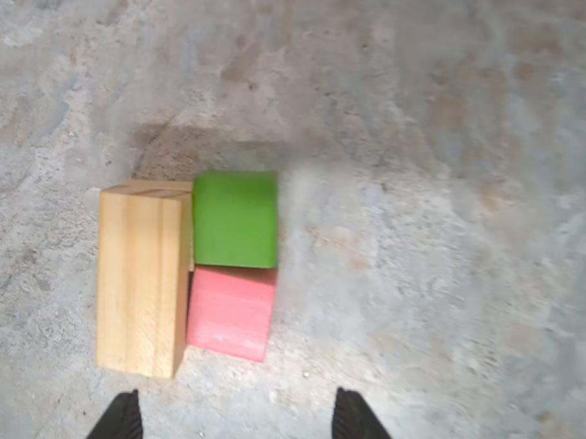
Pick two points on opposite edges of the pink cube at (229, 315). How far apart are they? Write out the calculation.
Physical size ~ 3.1 cm
Edge pixels: (224, 354), (236, 269)
Size in pixels = sqrt((236 - 224)**2 + (354 - 269)**2) = 86 px
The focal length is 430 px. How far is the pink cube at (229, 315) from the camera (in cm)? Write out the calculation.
Depth = focal length * physical size / size in pixels = 430 * 3.1 / 86 = 15.5 cm
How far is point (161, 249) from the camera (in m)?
0.143
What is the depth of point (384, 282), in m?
0.160
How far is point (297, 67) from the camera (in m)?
0.155
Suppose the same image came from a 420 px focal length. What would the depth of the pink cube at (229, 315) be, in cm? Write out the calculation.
Depth = focal length * physical size / size in pixels = 420 * 3.1 / 86 = 15.1 cm
